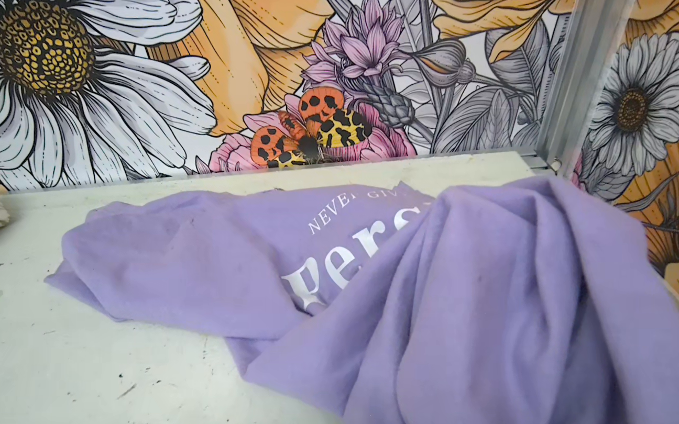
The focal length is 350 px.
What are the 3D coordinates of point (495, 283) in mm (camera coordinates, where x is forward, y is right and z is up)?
(144, 67, -29)

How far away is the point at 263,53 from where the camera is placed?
407mm

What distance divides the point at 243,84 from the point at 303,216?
0.204 metres

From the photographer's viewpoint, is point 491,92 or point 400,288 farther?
point 491,92

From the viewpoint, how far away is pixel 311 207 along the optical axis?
290 millimetres

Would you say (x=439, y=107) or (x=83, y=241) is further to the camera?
(x=439, y=107)

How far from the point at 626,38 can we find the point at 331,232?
352mm

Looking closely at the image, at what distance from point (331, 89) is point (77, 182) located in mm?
347

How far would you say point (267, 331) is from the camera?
0.226 metres

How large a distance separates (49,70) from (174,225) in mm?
249

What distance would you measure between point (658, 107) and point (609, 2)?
0.115m

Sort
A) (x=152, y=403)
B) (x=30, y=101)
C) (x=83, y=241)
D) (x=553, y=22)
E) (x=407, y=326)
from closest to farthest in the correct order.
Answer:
(x=407, y=326)
(x=152, y=403)
(x=83, y=241)
(x=553, y=22)
(x=30, y=101)

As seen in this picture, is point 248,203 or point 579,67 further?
point 579,67

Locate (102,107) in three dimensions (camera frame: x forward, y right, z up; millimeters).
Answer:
(435, -267, 107)

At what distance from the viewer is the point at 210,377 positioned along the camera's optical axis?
22.3 cm

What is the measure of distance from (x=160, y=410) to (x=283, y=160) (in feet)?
1.043

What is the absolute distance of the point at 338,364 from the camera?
17.5 cm

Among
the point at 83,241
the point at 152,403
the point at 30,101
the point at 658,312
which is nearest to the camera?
the point at 658,312

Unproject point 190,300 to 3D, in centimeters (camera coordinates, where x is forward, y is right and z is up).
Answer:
(24.9, -10.3, -6.0)

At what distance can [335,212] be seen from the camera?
27.5cm

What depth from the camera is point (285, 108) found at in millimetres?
438

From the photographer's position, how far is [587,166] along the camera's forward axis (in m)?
0.413

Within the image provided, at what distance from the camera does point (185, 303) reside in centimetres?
24.8
